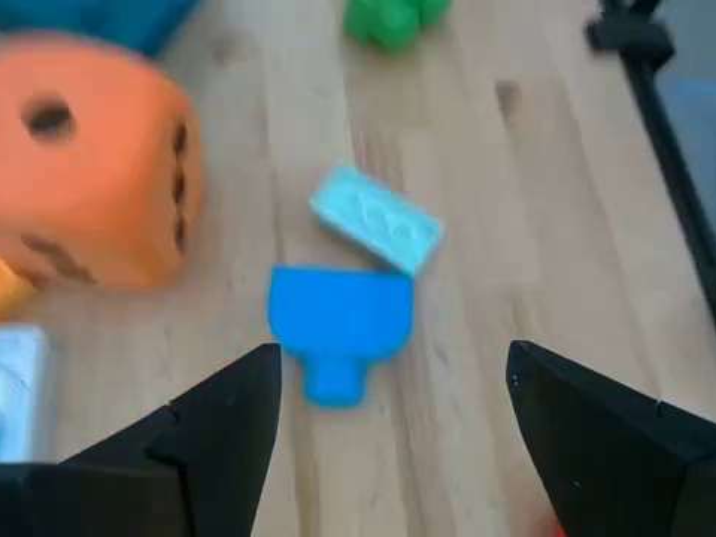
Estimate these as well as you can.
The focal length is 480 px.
Please compute the straight-line distance between the orange dotted die at (67, 157) and the pale teal block at (375, 220).
A. 0.069 metres B. 0.275 metres C. 0.138 metres D. 0.549 metres
Answer: C
How far does the orange dotted die lie from the point of view of this shot?
A. 0.316 metres B. 0.049 metres C. 0.092 metres D. 0.170 metres
Answer: D
Camera distance of the pale teal block at (375, 220)?
A. 0.247 metres B. 1.127 metres C. 0.527 metres D. 0.115 metres
Answer: A
What's the span of the pale teal block at (375, 220) along its longest direction?
A. 0.010 metres B. 0.018 metres C. 0.067 metres D. 0.035 metres
Answer: C
Report the depth value at the blue block at (342, 322).
A. 0.208 metres B. 0.087 metres C. 0.135 metres
Answer: A
